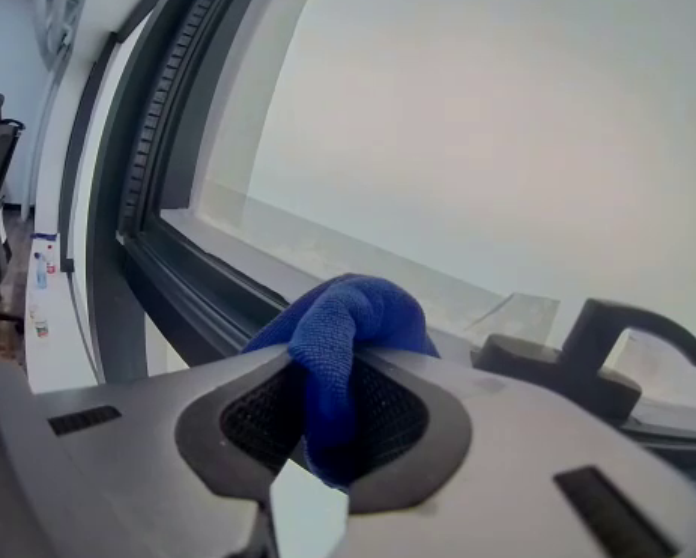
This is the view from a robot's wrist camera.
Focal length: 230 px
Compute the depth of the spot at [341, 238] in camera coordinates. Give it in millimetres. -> It's 175 millimeters away.
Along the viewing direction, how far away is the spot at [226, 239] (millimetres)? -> That's 205 millimeters.
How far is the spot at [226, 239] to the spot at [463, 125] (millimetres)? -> 229 millimeters
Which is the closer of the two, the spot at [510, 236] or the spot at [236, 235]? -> Looks like the spot at [510, 236].
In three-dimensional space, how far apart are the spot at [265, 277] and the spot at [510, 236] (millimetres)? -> About 171 millimeters apart.
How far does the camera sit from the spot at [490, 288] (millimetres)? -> It's 140 millimeters away.
